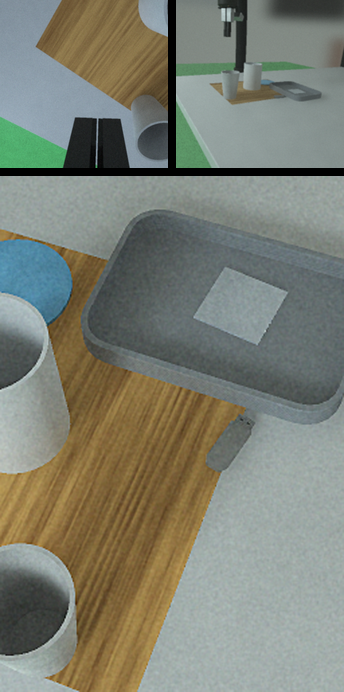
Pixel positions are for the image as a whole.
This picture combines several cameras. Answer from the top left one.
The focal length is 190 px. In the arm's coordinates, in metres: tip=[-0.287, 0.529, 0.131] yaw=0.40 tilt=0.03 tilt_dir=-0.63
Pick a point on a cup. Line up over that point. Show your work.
Cup: pixel (157, 135)
Going straight down, the gripper lands at: (97, 48)
Gap right in the image: about 0.100 m
Gap up in the image: about -0.129 m
Image right, in the arm's axes = (cos(yaw), sin(yaw)) = (cos(0.40), sin(0.40)) = (0.921, 0.389)
Image up, in the arm's axes = (-sin(yaw), cos(yaw)) = (-0.389, 0.921)
Move = gap right * image right + gap up * image up = 0.100 * (0.921, 0.389) + (-0.129) * (-0.389, 0.921) = (0.142, -0.080) m
Goal = tip + move = (-0.287, 0.529) + (0.142, -0.080) = (-0.145, 0.449) m
Distance to move = sqrt(0.142^2 + (-0.080)^2) = 0.163 m
Already lined up (within 0.02 m)? 0.163 >= 0.02, so no
